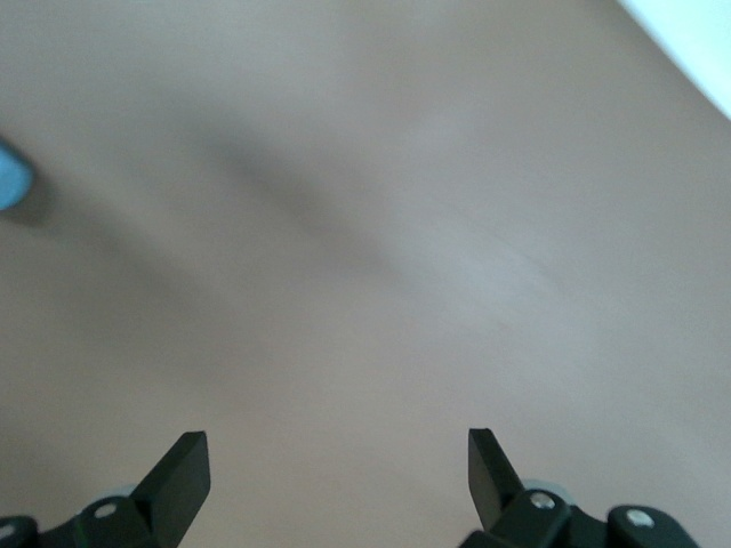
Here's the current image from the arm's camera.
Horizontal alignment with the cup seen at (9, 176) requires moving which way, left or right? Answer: Left.
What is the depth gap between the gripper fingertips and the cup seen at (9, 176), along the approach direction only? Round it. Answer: 0.26 metres.
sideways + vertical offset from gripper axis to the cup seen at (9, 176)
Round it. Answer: 0.32 metres left and 0.12 metres up.
